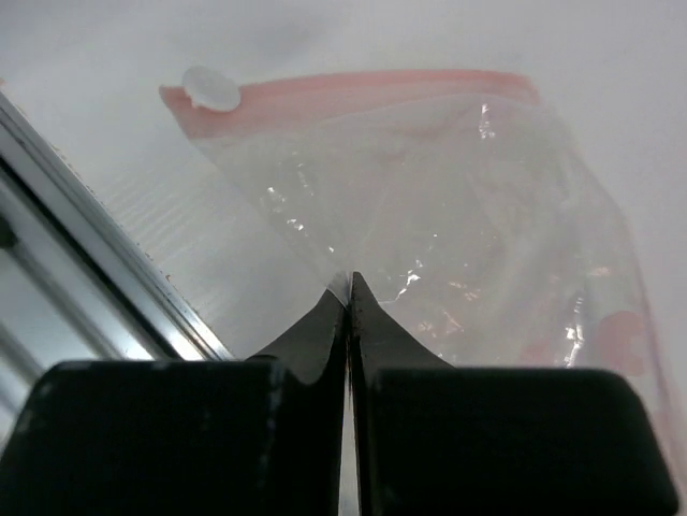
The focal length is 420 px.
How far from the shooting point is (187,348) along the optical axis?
20.5 cm

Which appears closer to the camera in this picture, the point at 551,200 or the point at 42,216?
the point at 42,216

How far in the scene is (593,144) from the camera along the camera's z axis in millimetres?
298

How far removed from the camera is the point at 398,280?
0.799 feet

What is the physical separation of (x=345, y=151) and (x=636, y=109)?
23.4 centimetres

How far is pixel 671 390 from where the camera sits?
11.13 inches

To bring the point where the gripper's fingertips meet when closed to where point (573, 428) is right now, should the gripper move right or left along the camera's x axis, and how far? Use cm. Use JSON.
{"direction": "right", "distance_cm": 1.8}

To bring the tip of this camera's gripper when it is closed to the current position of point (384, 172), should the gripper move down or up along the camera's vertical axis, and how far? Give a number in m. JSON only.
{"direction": "up", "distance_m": 0.068}

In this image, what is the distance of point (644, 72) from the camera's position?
326 mm

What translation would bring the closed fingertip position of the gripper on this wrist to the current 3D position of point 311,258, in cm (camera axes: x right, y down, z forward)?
(-2.1, -1.6, 8.3)

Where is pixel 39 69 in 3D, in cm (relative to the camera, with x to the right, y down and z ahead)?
(-15.5, -9.2, 20.5)

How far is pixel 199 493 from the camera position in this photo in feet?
0.09

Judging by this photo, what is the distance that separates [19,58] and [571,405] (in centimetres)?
27.1

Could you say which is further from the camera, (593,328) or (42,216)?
(593,328)

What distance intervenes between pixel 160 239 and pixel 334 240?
9.1 cm

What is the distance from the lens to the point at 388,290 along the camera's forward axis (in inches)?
9.47

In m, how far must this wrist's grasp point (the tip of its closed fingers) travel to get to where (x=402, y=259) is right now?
0.10

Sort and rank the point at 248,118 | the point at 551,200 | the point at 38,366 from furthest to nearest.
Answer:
the point at 551,200, the point at 248,118, the point at 38,366

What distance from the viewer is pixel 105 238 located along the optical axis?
20.2 cm

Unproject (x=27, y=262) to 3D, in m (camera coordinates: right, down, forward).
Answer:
(-0.148, 0.003, 0.188)

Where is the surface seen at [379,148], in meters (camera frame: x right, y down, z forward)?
(0.017, -0.065, 0.256)

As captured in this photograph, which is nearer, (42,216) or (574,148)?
(42,216)

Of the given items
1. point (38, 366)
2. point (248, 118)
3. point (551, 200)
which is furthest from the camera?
point (551, 200)

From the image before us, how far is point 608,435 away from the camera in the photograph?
31mm

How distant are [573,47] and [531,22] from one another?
0.04m

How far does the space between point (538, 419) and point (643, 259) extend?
324 mm

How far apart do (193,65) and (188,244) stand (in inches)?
3.89
